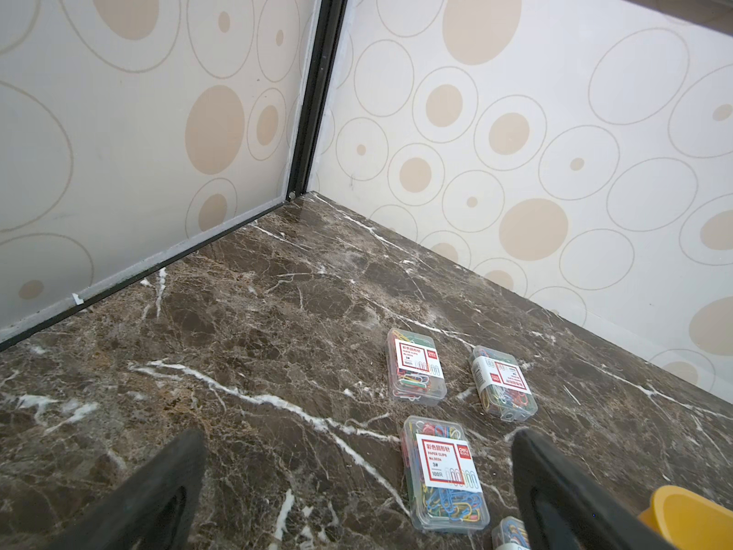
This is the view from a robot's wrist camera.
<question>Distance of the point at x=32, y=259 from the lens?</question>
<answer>Depth: 25.7 centimetres.</answer>
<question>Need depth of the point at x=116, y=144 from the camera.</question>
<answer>28.3 centimetres, roughly.</answer>
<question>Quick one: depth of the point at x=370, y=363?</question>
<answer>Maybe 31.7 centimetres.</answer>
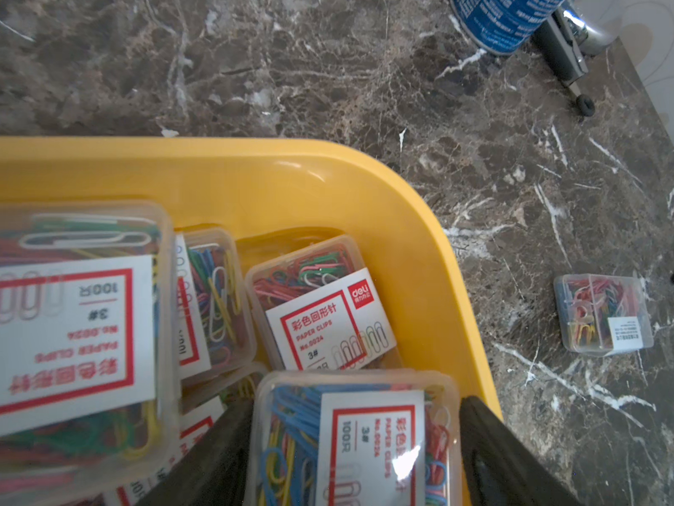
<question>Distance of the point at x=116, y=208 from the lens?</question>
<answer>Depth: 8.6 centimetres.</answer>
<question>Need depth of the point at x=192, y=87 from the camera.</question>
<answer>15.4 centimetres, roughly.</answer>
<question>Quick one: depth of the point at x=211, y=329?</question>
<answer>Maybe 10.8 centimetres.</answer>
